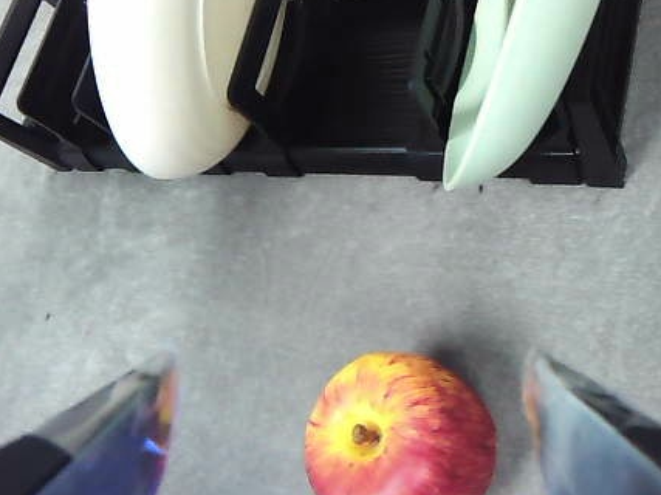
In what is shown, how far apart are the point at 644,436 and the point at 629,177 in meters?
0.238

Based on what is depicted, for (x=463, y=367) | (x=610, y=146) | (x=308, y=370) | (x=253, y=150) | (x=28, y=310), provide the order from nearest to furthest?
1. (x=610, y=146)
2. (x=463, y=367)
3. (x=308, y=370)
4. (x=253, y=150)
5. (x=28, y=310)

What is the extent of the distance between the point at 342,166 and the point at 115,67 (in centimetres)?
14.4

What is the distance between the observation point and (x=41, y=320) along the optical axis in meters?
0.472

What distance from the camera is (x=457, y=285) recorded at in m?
0.333

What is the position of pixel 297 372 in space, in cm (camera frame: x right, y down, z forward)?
(-1.7, 6.4, 36.1)

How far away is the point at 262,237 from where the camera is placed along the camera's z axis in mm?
404

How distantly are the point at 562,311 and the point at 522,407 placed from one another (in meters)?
0.045

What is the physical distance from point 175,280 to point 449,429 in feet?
0.738

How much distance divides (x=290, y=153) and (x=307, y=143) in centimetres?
1.1

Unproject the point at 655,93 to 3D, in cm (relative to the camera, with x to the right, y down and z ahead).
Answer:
(14.9, -7.1, 31.6)

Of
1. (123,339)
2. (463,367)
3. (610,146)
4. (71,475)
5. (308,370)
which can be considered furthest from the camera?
(123,339)

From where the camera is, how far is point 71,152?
48.4 centimetres

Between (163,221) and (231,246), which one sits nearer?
(231,246)

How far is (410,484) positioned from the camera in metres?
0.248

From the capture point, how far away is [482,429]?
270 mm

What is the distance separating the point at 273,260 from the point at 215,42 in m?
0.128

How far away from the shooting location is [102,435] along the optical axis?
9.9 centimetres

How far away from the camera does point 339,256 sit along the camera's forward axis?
373 mm

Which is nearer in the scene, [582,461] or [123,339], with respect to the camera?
[582,461]

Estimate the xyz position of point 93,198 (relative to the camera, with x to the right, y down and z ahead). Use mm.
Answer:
(-164, -34, 491)

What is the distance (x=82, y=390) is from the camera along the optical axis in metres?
0.430

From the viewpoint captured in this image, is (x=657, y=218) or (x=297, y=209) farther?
(x=297, y=209)
